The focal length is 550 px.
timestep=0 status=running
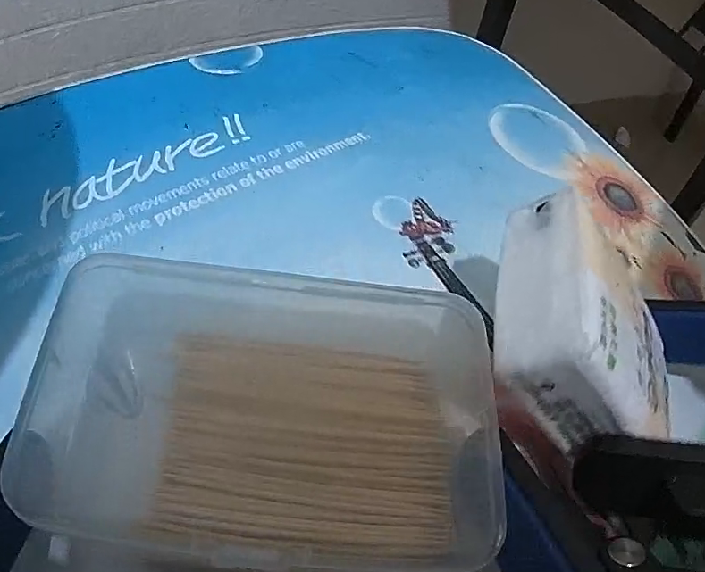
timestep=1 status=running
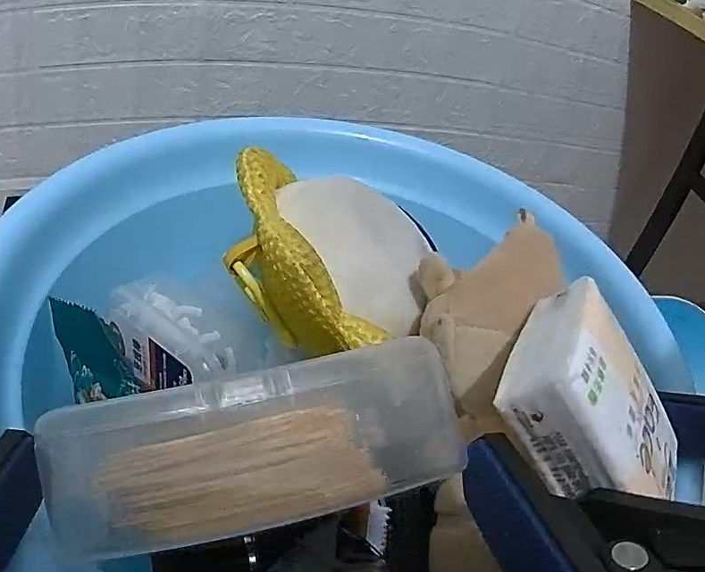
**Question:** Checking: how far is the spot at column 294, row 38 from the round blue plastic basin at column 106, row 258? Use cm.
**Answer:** 47.9 centimetres.

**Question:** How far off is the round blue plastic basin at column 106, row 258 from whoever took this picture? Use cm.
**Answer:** 20.6 centimetres.

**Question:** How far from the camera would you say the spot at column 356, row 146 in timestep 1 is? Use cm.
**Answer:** 26.2 centimetres.

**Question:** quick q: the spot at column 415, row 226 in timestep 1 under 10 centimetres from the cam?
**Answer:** No.

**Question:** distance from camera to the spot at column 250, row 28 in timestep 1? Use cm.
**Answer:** 56.9 centimetres.

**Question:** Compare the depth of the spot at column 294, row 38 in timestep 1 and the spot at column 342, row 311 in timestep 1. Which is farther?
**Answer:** The spot at column 294, row 38 in timestep 1.

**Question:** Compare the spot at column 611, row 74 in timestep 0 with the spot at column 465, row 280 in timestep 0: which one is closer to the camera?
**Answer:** The spot at column 465, row 280 in timestep 0.

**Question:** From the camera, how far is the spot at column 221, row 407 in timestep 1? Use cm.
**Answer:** 9.6 centimetres.

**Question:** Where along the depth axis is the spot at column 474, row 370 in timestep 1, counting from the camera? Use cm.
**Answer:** 14.1 centimetres.

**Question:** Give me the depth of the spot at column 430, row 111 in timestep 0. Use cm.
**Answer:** 22.1 centimetres.

